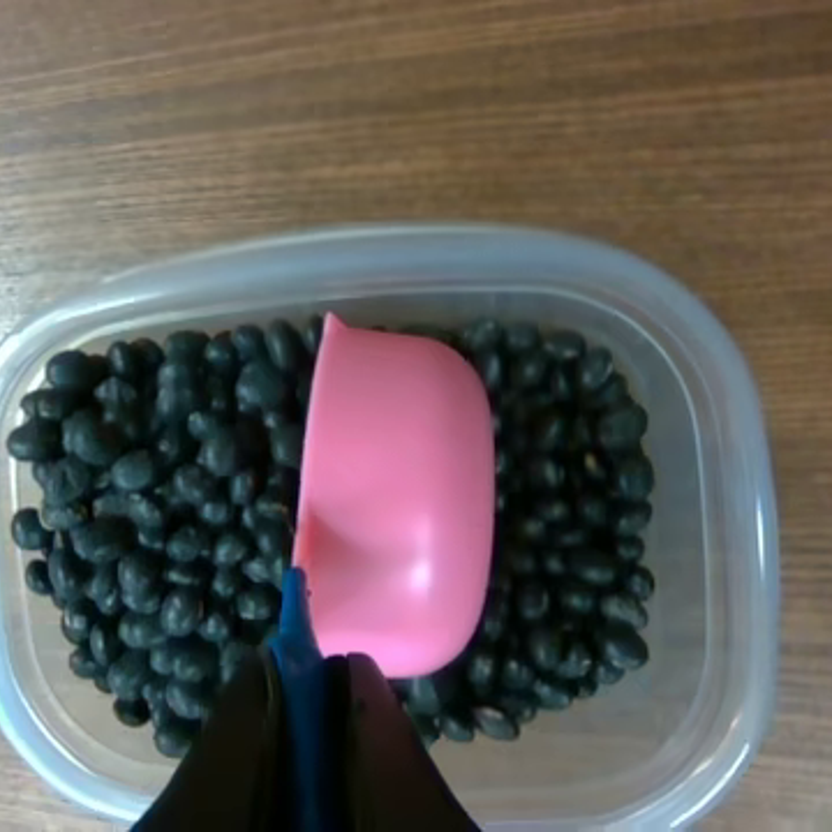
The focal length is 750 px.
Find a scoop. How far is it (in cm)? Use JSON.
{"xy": [394, 546], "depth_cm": 13.3}
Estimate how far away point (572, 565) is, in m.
0.16
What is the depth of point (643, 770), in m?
0.14
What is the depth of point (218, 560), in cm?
15.8
